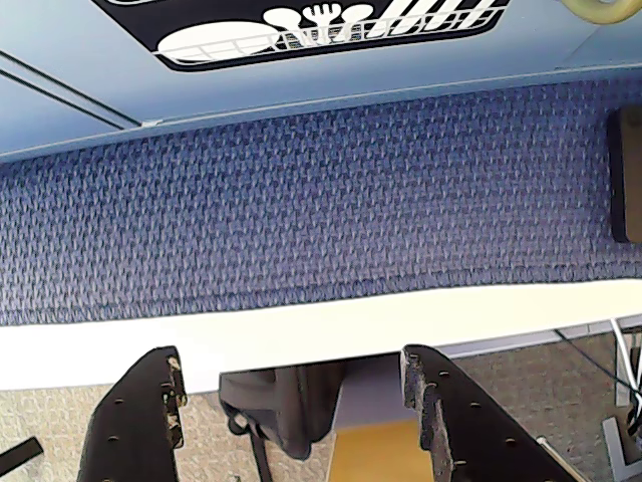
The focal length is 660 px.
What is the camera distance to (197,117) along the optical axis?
26.3cm

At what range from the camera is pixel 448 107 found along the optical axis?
261mm

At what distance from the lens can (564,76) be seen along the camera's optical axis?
0.259 meters

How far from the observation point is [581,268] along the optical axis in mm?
268

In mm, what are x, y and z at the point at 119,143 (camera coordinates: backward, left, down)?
(-266, 92, -39)

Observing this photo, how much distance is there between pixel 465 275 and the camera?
10.60 inches

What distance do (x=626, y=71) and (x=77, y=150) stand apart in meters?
0.227

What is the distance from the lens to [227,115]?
0.855 feet

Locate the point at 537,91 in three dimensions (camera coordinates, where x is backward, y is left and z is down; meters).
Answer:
(-0.259, -0.077, -0.058)

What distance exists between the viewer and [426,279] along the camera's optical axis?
0.270m

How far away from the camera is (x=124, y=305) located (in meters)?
0.273

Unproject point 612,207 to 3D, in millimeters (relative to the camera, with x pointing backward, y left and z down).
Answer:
(-262, -109, -12)

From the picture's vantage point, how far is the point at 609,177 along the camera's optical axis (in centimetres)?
26.1
